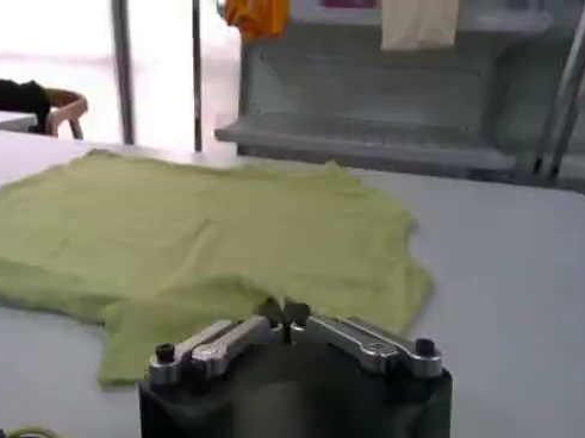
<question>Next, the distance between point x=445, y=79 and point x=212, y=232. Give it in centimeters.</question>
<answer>131.0 cm.</answer>
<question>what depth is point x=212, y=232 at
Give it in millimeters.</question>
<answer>412 mm.</answer>
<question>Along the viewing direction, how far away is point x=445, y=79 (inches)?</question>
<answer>56.7 in.</answer>
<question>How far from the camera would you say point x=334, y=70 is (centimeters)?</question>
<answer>149.0 cm.</answer>
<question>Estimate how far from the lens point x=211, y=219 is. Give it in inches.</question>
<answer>17.7 in.</answer>
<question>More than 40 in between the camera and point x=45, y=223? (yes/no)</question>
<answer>No.</answer>
